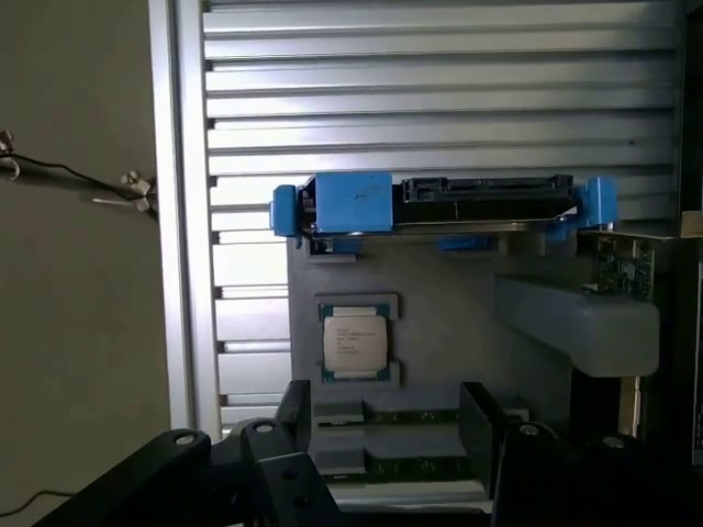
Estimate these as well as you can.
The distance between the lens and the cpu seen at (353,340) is 11.2 in.
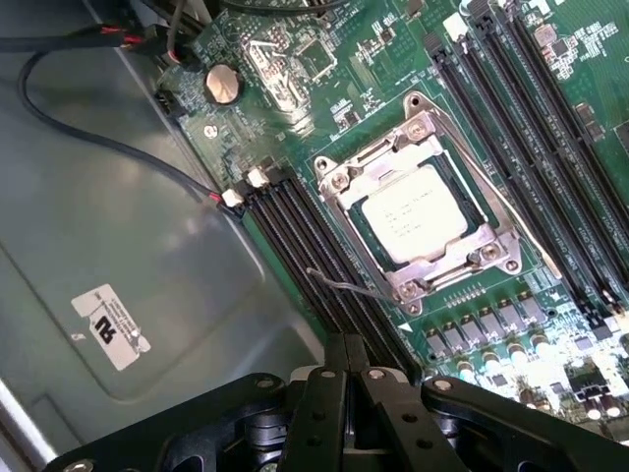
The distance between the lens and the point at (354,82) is 7.6 in.
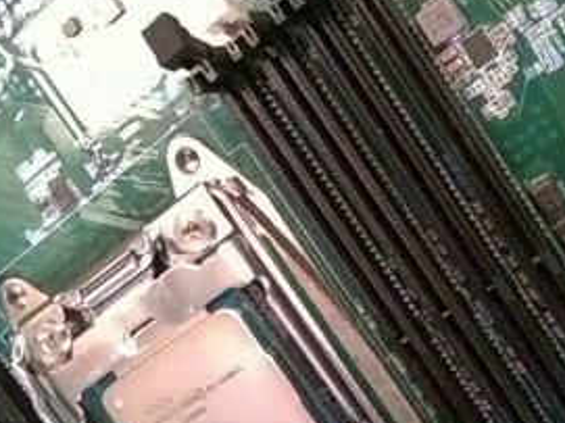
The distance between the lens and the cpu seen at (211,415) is 7.0 in.
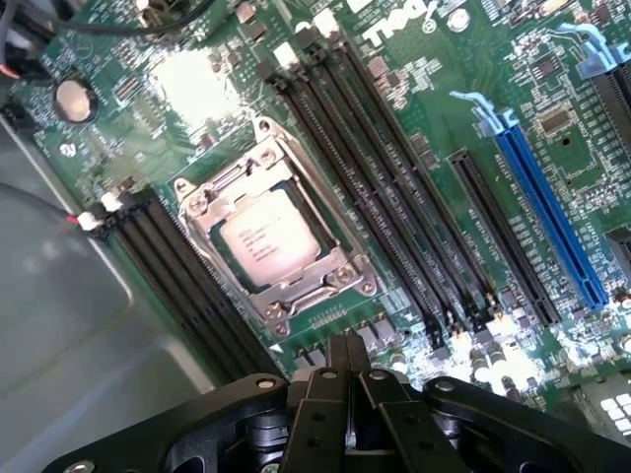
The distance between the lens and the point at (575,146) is 6.4 in.
